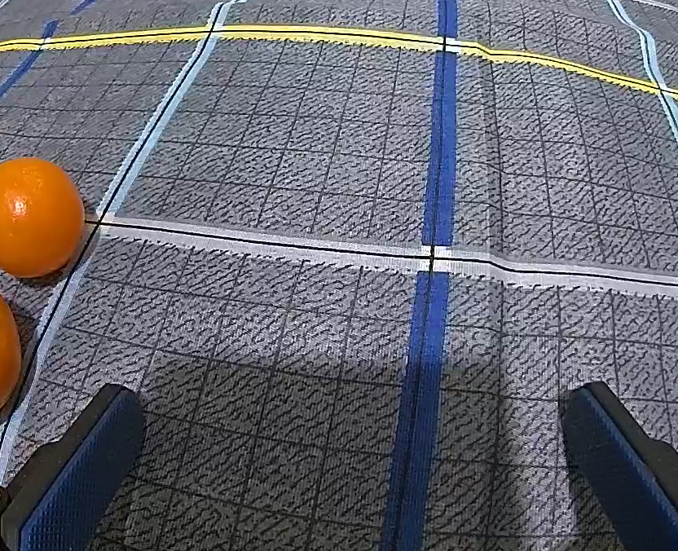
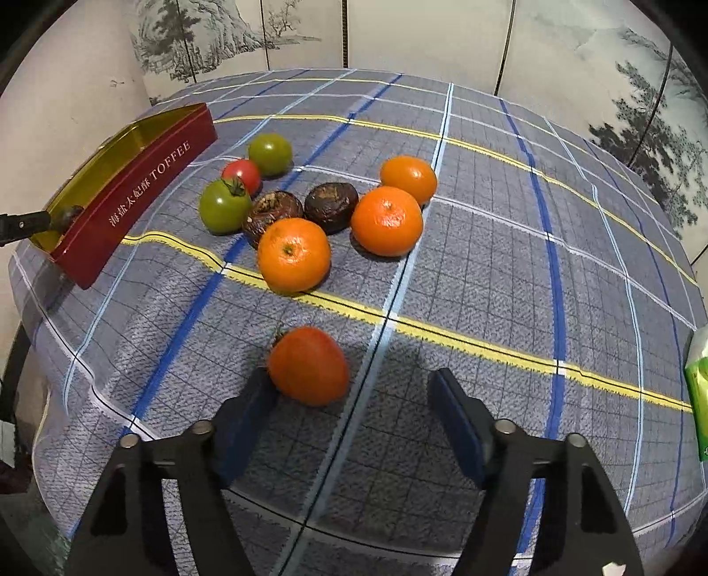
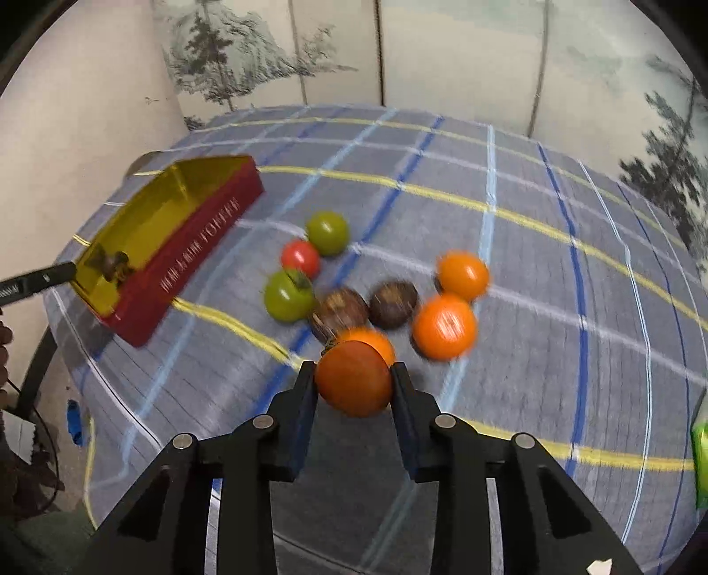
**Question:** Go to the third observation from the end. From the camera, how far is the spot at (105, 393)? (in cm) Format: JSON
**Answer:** {"result_cm": 9.9}

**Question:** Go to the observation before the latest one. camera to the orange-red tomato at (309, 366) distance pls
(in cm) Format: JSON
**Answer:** {"result_cm": 9.6}

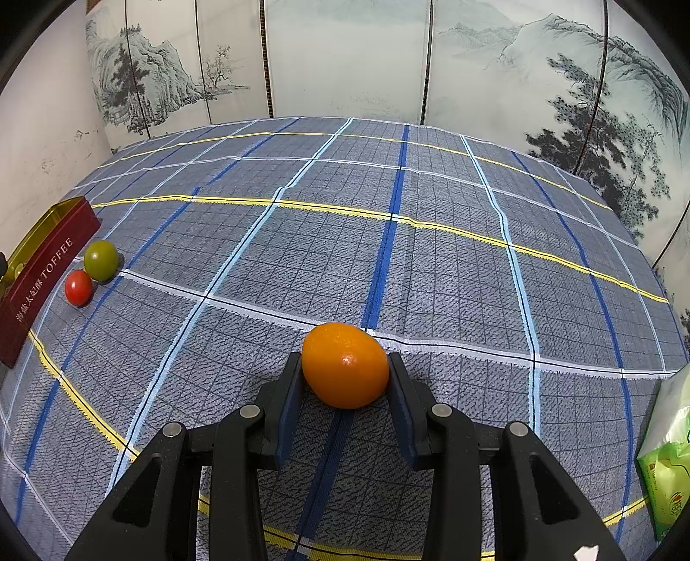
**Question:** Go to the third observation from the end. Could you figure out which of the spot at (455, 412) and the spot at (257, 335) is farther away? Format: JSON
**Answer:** {"result": "spot at (257, 335)"}

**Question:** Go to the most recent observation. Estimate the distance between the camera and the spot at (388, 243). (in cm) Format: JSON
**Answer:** {"result_cm": 18.5}

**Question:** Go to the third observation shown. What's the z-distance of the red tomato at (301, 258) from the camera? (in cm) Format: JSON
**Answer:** {"result_cm": 19.5}

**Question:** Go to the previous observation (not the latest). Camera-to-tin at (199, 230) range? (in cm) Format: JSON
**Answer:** {"result_cm": 22.1}

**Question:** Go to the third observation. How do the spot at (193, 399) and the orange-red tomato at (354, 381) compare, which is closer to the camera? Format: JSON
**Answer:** {"result": "orange-red tomato at (354, 381)"}

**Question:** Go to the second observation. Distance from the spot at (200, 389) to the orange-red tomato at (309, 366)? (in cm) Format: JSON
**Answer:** {"result_cm": 6.8}

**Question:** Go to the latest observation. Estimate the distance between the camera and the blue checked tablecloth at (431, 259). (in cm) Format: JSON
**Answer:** {"result_cm": 17.5}

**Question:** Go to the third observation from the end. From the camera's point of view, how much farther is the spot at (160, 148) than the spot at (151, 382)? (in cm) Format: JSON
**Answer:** {"result_cm": 6.7}

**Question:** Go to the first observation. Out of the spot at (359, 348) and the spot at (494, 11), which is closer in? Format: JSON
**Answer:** {"result": "spot at (359, 348)"}

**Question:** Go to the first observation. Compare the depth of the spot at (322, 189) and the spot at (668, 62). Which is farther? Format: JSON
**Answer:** {"result": "spot at (668, 62)"}

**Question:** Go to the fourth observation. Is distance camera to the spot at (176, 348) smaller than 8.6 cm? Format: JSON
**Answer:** {"result": false}

